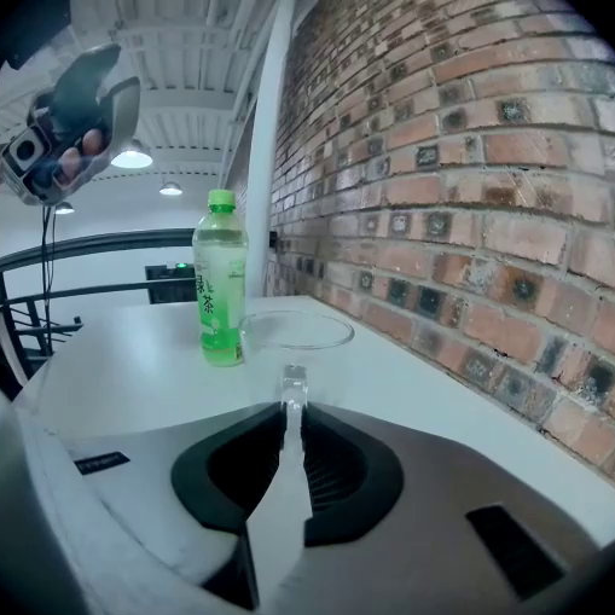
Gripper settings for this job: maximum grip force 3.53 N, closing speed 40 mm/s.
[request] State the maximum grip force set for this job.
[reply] 3.53 N
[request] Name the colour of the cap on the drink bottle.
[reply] The cap is green.
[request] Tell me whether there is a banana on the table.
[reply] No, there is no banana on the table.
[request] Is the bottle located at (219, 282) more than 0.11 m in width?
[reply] No
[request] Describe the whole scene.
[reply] A gripper reaches over a white table that holds a plastic drink bottle and a clear round container. A brick wall runs along the right side, and hanging lamps and a dark railing are visible in the background. Another device held by a hand appears at the upper left.
